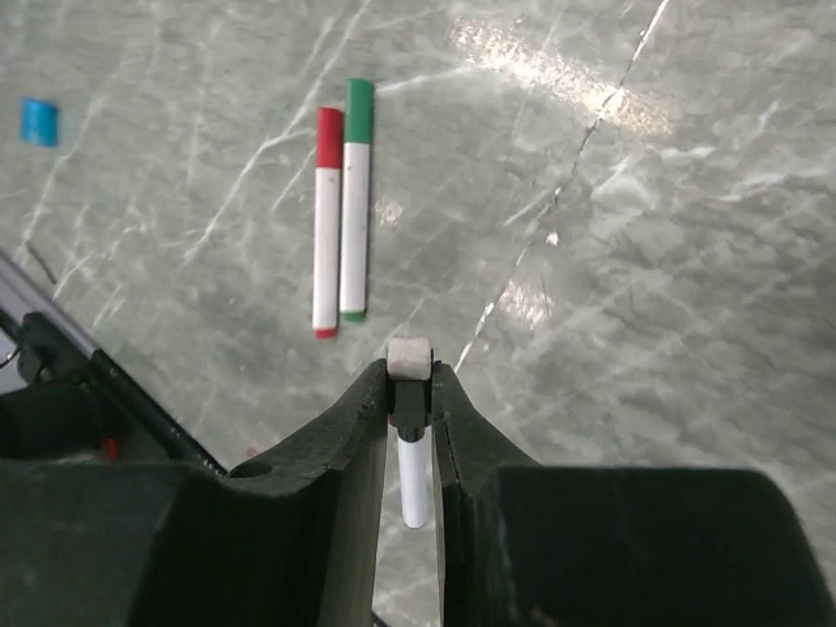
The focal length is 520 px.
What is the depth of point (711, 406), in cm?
21.0
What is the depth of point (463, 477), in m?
0.071
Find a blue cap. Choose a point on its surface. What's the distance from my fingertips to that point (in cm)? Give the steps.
Where the fingertips would meet: at (409, 374), depth: about 14.9 cm
Blue cap: at (39, 116), depth: about 37.5 cm
Forward = object depth - fingertip depth = 37.5 - 14.9 = 22.6 cm
Right of the fingertips: about -28.1 cm
Down from the fingertips: about -16.2 cm
Distance = sqrt(forward^2 + right^2 + down^2) = sqrt(22.6^2 + (-28.1)^2 + (-16.2)^2) = 39.5 cm
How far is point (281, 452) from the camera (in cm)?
8.4
